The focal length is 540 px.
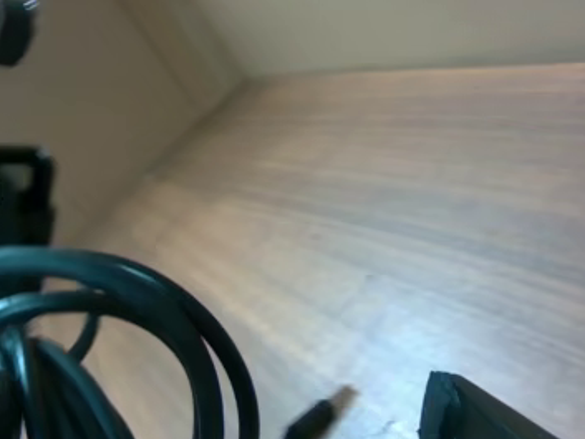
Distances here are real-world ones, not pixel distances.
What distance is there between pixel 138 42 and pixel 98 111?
5.64 inches

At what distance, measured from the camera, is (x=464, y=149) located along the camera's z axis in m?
0.52

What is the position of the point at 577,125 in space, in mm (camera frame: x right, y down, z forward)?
(233, -78, 468)

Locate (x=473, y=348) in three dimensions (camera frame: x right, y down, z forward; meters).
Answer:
(0.116, 0.084, 0.370)

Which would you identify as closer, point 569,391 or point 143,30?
point 569,391

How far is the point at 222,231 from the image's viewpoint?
2.157 ft

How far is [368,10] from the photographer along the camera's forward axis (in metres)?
0.68

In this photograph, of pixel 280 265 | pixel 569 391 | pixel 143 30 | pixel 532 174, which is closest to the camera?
pixel 569 391

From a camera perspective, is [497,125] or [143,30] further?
[143,30]

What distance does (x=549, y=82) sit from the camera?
0.53 meters

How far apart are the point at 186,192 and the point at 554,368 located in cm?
57.5

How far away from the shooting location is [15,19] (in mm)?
154

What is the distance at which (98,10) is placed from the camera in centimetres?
87.1

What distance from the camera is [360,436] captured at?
36.5 cm

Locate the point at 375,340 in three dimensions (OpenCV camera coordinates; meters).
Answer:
(0.061, 0.091, 0.417)

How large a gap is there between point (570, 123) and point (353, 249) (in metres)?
0.21

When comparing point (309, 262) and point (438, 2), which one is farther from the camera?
point (438, 2)

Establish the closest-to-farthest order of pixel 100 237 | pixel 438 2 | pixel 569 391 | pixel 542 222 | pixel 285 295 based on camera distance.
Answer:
pixel 569 391, pixel 542 222, pixel 285 295, pixel 438 2, pixel 100 237

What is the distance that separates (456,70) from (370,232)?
0.818 ft

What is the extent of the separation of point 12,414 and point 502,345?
33.2cm

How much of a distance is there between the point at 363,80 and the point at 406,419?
502 mm

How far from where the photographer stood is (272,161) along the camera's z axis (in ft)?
2.36

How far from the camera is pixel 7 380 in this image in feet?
0.28
